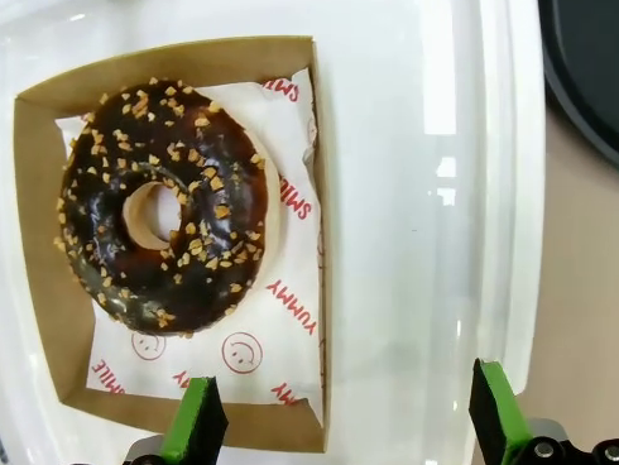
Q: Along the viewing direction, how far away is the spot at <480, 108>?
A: ~14.6 cm.
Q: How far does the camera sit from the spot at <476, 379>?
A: ~12.9 cm.
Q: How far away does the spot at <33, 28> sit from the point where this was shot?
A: ~18.5 cm.
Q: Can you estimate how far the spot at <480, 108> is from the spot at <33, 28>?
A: ~21.0 cm.
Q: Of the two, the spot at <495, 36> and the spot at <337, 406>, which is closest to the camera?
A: The spot at <495, 36>.
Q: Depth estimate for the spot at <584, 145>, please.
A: ~14.9 cm.
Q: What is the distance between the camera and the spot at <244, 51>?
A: ~14.5 cm.
